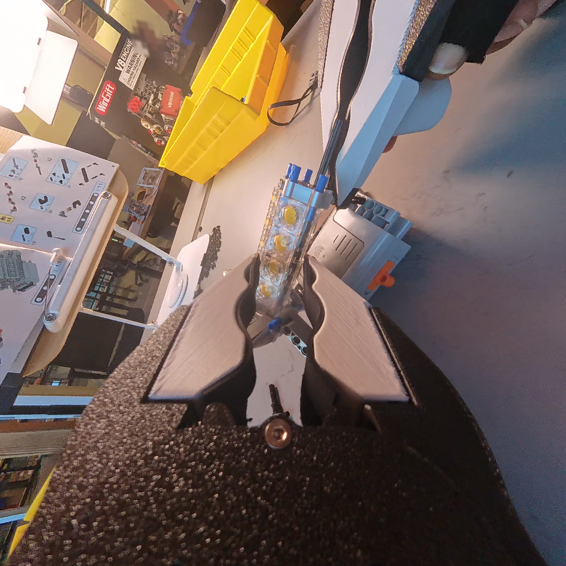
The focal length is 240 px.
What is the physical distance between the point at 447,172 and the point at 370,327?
141 millimetres

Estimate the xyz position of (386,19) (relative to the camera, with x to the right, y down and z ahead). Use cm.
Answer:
(4.3, -11.0, 9.9)

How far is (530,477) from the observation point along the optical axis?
0.095m

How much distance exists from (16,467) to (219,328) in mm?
5913

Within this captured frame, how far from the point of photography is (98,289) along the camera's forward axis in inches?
162.86

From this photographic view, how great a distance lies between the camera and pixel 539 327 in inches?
4.20

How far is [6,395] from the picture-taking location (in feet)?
3.988

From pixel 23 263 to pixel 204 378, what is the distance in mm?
386

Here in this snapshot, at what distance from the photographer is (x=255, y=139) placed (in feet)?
1.438

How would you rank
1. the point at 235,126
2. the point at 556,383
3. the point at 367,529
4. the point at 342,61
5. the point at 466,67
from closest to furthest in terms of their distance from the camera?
1. the point at 367,529
2. the point at 556,383
3. the point at 342,61
4. the point at 466,67
5. the point at 235,126

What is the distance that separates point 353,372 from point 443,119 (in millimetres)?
204

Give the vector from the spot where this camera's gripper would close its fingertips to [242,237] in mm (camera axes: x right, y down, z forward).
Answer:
(-59, -53, 198)

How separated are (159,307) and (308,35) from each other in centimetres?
59.9

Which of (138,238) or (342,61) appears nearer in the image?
(342,61)

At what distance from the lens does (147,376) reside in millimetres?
68

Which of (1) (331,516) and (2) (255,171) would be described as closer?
(1) (331,516)

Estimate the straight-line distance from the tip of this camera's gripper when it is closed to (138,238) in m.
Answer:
0.387

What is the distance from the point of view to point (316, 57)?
1.187 ft

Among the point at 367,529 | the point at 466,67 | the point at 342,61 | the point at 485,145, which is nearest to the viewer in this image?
the point at 367,529

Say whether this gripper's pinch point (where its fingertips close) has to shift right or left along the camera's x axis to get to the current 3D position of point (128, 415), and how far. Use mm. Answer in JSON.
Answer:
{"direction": "left", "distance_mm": 38}

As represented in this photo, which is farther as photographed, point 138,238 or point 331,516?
point 138,238

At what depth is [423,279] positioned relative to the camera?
0.490 feet

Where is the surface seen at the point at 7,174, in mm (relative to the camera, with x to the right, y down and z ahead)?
(-384, -151, 331)

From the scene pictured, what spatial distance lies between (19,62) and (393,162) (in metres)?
0.772

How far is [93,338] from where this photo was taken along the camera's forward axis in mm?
1915

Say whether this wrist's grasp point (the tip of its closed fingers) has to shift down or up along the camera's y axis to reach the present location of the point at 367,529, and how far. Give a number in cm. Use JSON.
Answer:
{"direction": "down", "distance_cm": 5.6}

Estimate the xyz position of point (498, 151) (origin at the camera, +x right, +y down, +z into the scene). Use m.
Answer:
(0.128, -0.079, 0.141)
